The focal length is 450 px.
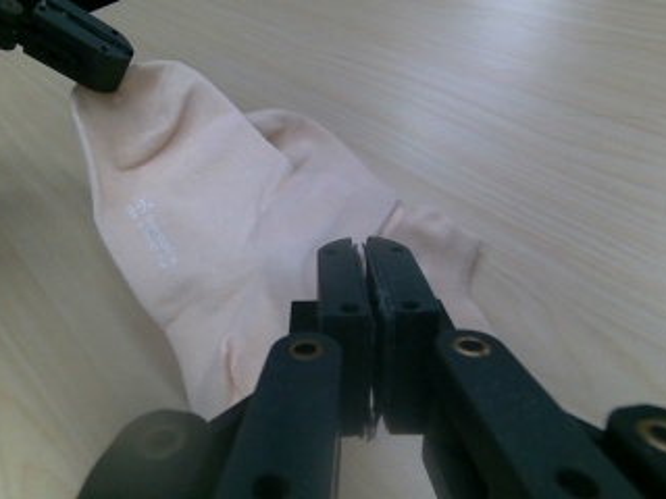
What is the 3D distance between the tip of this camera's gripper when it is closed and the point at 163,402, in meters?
0.11

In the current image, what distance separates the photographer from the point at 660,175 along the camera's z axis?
238 mm

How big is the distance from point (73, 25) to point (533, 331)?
0.23m

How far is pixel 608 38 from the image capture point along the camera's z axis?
1.098 feet

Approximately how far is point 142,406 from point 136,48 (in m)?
0.34

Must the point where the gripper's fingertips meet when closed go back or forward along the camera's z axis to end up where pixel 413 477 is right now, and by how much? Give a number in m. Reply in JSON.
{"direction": "forward", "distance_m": 0.041}

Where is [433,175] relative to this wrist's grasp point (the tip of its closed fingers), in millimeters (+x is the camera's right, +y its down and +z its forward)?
(51, -50, 141)

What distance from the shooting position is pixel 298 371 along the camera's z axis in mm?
65

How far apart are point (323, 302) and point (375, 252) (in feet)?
0.07

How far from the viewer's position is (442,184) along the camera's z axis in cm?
24.9

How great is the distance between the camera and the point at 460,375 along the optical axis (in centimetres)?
6.4

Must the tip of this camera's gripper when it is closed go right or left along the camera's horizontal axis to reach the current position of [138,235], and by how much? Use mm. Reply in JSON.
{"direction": "left", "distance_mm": 84}

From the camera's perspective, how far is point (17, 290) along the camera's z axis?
22.6 cm

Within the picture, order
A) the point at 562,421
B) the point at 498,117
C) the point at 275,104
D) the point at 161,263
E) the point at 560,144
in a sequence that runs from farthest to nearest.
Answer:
1. the point at 275,104
2. the point at 498,117
3. the point at 560,144
4. the point at 161,263
5. the point at 562,421

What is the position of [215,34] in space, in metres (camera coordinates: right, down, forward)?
(-0.105, -0.192, 0.399)

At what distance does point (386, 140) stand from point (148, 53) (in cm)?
24.7

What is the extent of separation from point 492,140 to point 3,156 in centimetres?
32.7

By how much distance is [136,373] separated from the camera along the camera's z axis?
0.618ft

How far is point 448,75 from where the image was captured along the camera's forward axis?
0.32 m

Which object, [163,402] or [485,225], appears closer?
[163,402]

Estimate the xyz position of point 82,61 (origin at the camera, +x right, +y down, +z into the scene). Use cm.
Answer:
(-11.0, -8.2, 19.3)

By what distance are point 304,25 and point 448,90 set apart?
0.16 m

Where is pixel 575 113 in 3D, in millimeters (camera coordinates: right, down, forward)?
(148, -83, 280)

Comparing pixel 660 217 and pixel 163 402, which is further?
pixel 660 217

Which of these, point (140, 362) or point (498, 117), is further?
point (498, 117)

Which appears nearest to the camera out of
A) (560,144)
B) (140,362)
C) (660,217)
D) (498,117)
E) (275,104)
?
(140,362)

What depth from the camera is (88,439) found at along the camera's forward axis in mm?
171
